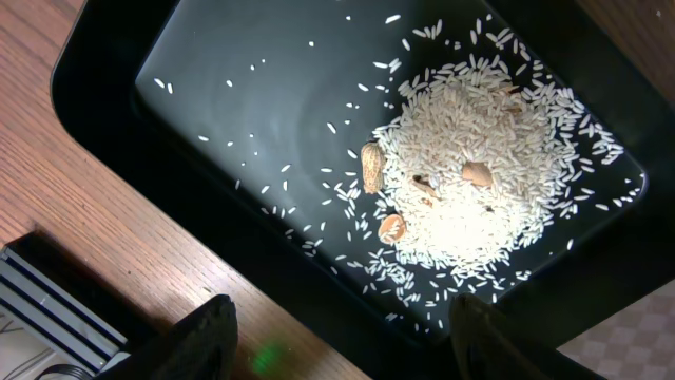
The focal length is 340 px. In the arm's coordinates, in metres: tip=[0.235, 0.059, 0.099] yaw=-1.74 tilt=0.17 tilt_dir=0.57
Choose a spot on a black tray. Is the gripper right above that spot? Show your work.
Black tray: pixel (592, 274)
Going straight down, the gripper lands at: (360, 189)
Offset right in the picture ≈ 0.125 m
Offset up in the picture ≈ -0.035 m
Picture right, in the arm's axes = (cos(yaw), sin(yaw)) = (cos(-1.74), sin(-1.74)) = (-0.168, -0.986)
Picture up, in the arm's axes = (-sin(yaw), cos(yaw)) = (0.986, -0.168)
Move = offset right × picture right + offset up × picture up = 0.125 × (-0.168, -0.986) + (-0.035) × (0.986, -0.168) = (-0.056, -0.117) m
New position = tip + move = (0.235, 0.059) + (-0.056, -0.117) = (0.179, -0.058) m
Distance to move = √((-0.056)² + (-0.117)²) = 0.130 m
Lined up (within 0.02 m)? 0.130 ≥ 0.02, so no
